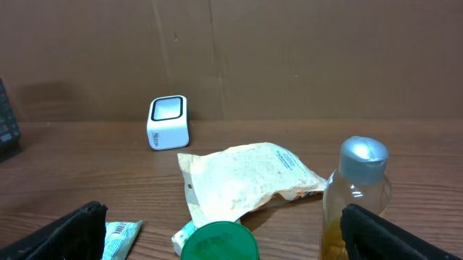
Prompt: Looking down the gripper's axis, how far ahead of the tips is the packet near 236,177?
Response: 208 mm.

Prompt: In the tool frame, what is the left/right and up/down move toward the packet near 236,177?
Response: Right by 10 mm and down by 133 mm.

